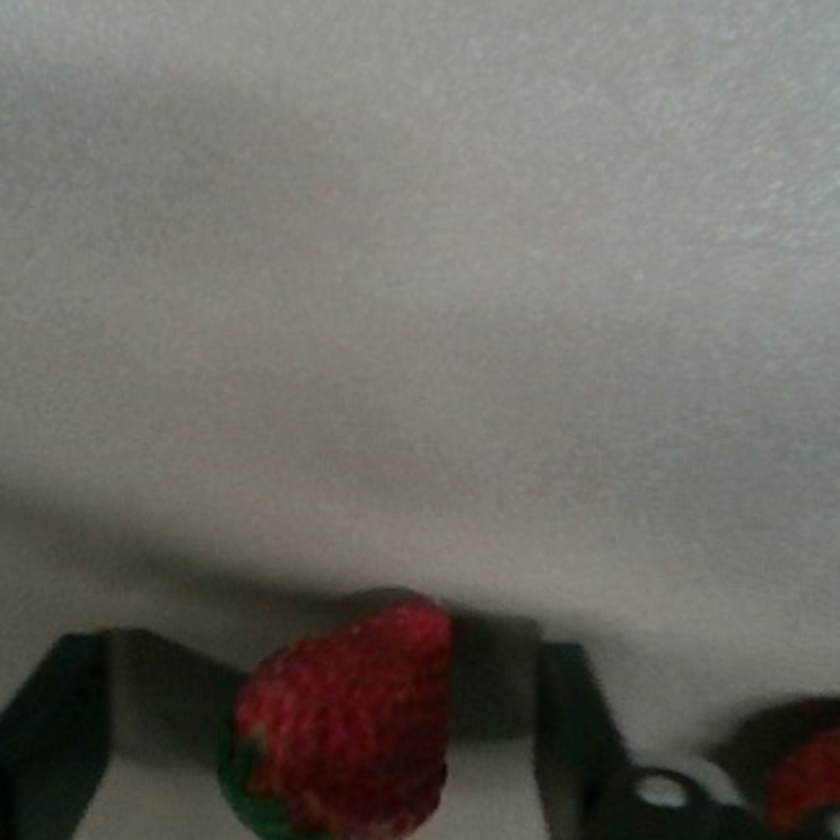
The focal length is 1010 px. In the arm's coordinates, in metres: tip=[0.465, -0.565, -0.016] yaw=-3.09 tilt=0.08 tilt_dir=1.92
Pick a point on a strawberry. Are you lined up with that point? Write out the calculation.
Strawberry: pixel (333, 768)
Where the gripper would land: (320, 720)
Error right in the picture ~ 0.004 m
Error up in the picture ~ 0.012 m, ignoring height (the point only appears below the landing spot because of the viewpoint)
Picture right, in the arm's axes = (cos(yaw), sin(yaw)) = (cos(-3.09), sin(-3.09)) = (-0.999, -0.052)
Picture up, in the arm's axes = (-sin(yaw), cos(yaw)) = (0.052, -0.999)
Move = error right * picture right + error up * picture up = 0.004 * (-0.999, -0.052) + 0.012 * (0.052, -0.999) = (-0.003, -0.012) m
Target = tip + move = (0.465, -0.565) + (-0.003, -0.012) = (0.462, -0.577) m
Length of the move = sqrt((-0.003)**2 + (-0.012)**2) = 0.012 m
Lined up (within 0.02 m)? 0.012 < 0.02, so yes
